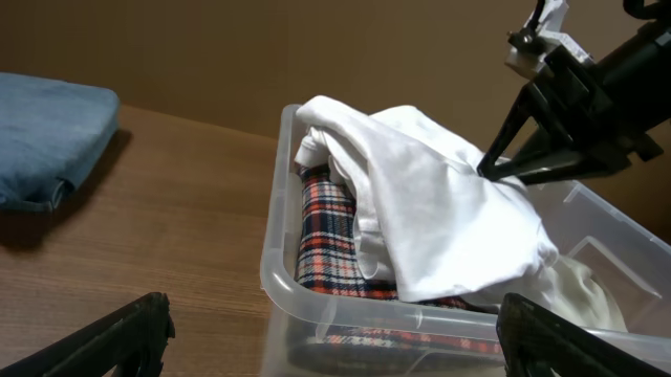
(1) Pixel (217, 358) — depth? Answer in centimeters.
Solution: 25.0
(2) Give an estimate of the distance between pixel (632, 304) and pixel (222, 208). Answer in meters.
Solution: 0.445
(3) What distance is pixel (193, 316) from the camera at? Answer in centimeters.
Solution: 27.3
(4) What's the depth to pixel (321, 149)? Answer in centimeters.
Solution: 29.8
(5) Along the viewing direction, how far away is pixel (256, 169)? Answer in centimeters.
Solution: 49.9
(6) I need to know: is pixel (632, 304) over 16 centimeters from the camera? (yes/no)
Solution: yes
